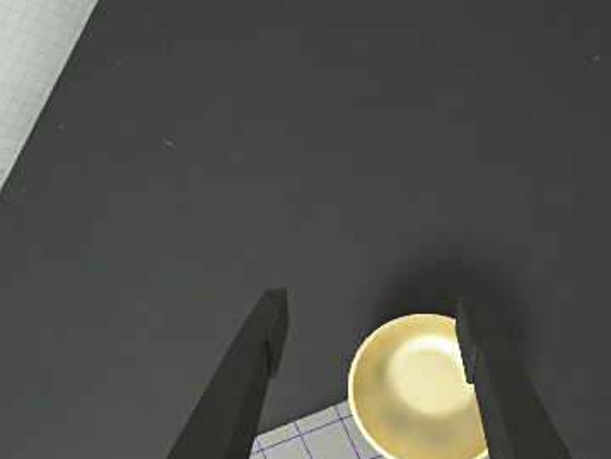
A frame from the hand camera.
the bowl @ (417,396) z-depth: 334 millimeters
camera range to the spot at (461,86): 323 millimeters
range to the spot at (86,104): 417 millimeters
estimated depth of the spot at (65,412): 438 millimeters
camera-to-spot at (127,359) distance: 416 millimeters
